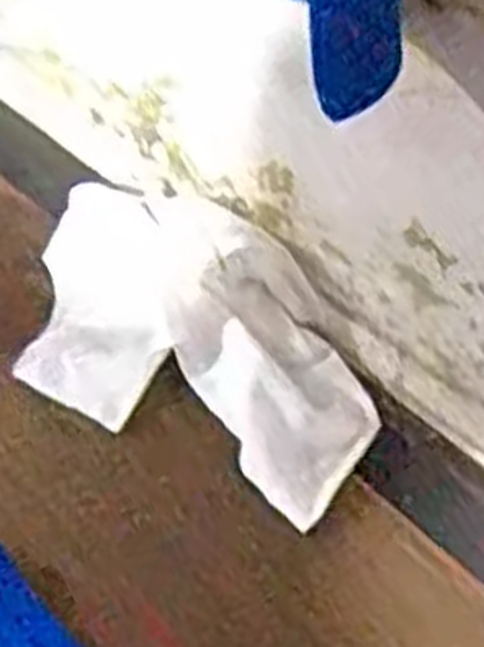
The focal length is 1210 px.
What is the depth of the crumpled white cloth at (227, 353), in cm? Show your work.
Opposite edges: (43, 252), (379, 432)
True size ≈ 23.8 cm
Apparent size = √((379 - 43)² + (432 - 252)²) = 381 px
Distance from the camera = focal length · true size / apparent size = 1210 · 23.8 / 381 = 75.6 cm
